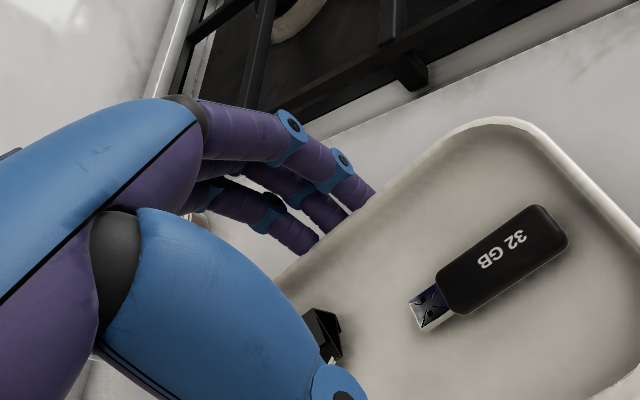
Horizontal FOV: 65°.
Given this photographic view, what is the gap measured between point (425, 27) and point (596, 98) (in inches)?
3.73

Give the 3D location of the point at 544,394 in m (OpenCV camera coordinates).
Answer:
(0.066, 0.057, 0.148)

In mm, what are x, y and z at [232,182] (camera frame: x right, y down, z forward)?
(-36, -7, 208)

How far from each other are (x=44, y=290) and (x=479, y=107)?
9.18 inches

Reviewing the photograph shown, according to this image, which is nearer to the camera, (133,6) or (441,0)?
(441,0)

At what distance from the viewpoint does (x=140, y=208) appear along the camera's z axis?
92 mm

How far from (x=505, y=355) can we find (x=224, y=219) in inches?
10.21

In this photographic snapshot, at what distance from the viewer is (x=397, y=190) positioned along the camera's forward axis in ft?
0.689

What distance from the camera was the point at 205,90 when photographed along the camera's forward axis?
0.528 metres

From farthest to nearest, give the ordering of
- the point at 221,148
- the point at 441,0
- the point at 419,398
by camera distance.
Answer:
the point at 441,0, the point at 419,398, the point at 221,148

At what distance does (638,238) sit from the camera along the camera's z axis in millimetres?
138

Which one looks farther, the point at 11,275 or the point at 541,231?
the point at 541,231

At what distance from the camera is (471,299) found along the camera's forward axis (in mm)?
167

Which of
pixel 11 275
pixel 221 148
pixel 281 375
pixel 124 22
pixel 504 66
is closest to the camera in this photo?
pixel 11 275

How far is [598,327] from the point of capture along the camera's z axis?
146 mm

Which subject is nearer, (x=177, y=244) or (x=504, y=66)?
(x=177, y=244)

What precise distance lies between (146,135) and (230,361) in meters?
0.050

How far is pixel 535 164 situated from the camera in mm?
181

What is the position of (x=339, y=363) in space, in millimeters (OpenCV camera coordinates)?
(8, 66, 203)

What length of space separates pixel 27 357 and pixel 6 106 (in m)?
0.439

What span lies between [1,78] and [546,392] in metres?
0.469

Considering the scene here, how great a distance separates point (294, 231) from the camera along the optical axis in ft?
0.729

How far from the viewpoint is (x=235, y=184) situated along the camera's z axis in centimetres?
20.9
